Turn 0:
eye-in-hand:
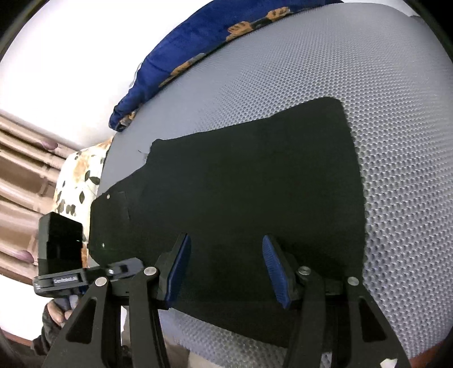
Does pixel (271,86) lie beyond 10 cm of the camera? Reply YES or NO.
YES
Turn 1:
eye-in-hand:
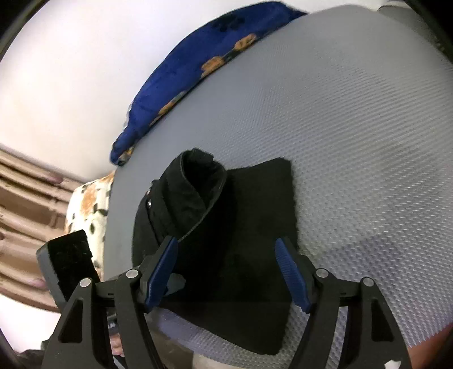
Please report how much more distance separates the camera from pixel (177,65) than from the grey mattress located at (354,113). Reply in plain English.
My estimate is 21.2 cm.
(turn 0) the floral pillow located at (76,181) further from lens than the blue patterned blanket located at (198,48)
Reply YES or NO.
YES
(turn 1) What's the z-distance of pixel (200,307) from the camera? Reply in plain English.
18.9 cm, roughly.
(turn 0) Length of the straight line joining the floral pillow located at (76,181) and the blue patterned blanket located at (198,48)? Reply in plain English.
~73.6 cm
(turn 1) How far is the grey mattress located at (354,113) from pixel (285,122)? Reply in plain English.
Looks like 8.9 cm.
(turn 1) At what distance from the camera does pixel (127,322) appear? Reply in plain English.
4.2 cm from the camera.
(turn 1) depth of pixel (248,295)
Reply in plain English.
Close to 15.7 cm.
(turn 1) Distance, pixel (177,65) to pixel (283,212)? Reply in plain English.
Around 43.5 cm, point to point.
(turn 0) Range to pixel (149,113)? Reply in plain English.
About 42.8 cm from the camera.
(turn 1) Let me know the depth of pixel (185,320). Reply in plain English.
It's roughly 19.8 cm from the lens.
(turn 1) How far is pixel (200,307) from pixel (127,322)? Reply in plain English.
Straight line: 17.8 cm.
